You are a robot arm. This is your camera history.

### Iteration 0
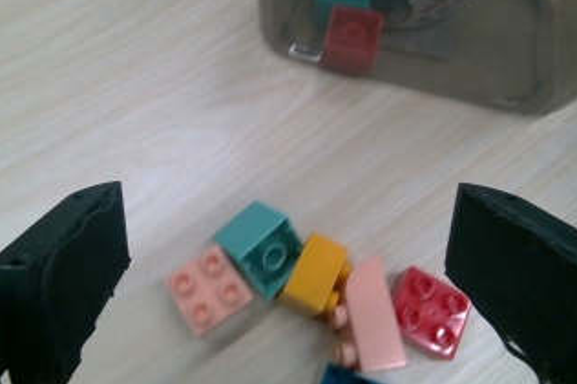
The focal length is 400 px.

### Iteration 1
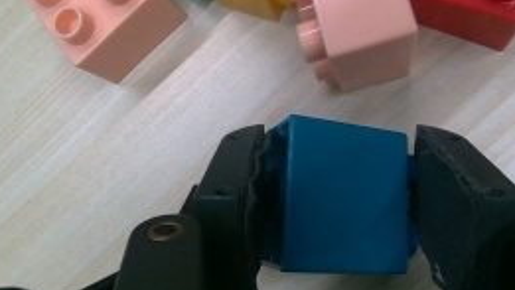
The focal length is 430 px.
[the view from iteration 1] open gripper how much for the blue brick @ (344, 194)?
approximately 3 centimeters

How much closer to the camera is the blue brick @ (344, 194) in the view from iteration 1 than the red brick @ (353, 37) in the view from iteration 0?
14 centimeters

